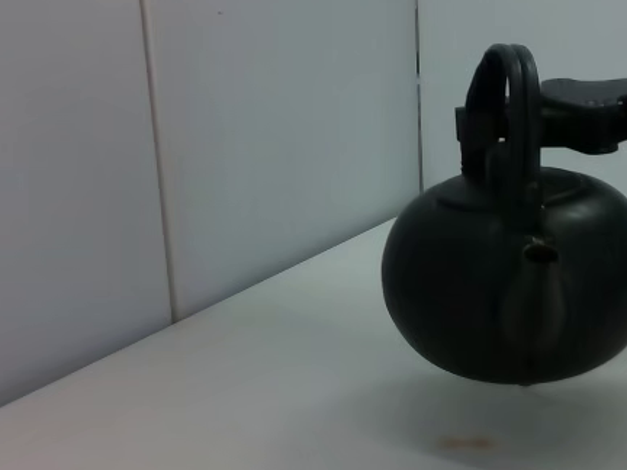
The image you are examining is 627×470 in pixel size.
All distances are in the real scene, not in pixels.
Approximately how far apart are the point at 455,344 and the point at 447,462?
0.239ft

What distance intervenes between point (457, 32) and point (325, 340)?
1.482ft

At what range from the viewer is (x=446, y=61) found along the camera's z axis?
3.019ft

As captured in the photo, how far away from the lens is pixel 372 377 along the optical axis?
1.689 ft

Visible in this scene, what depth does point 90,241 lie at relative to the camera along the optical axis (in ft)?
1.831

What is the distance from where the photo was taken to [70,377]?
1.797 ft

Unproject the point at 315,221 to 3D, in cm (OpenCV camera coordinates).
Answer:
(0.2, -1.2, 78.2)

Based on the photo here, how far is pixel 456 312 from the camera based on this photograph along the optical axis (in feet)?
1.207

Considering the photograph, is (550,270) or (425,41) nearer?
(550,270)

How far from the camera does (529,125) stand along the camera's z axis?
34.9cm

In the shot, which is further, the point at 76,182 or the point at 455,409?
the point at 76,182

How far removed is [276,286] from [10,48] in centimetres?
28.4

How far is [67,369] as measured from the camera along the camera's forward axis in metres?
0.556

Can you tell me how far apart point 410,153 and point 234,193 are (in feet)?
1.028

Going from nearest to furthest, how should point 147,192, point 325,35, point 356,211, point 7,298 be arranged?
1. point 7,298
2. point 147,192
3. point 325,35
4. point 356,211

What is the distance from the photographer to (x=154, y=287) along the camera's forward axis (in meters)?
0.612

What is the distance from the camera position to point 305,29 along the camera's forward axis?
0.736 metres

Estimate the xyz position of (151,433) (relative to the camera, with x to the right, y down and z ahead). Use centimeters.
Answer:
(-8.4, 10.3, 46.9)

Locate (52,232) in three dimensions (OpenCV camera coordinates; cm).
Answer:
(-15.3, -0.1, 53.3)

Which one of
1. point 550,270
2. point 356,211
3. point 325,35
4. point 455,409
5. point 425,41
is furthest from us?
point 425,41

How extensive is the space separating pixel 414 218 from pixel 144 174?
9.98 inches

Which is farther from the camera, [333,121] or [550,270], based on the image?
[333,121]

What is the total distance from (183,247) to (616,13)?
470 millimetres
